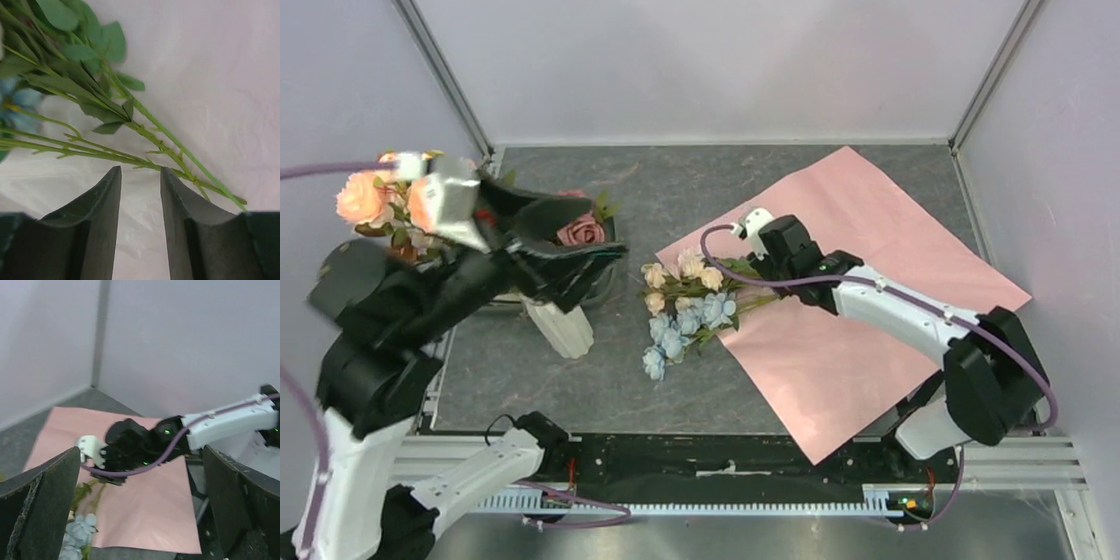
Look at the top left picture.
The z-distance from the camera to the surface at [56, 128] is 216 mm.
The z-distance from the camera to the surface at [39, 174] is 222 mm.
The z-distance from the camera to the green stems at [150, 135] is 232 mm.
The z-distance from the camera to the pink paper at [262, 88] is 285 mm.
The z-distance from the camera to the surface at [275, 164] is 313 mm.
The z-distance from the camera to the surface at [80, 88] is 171 mm.
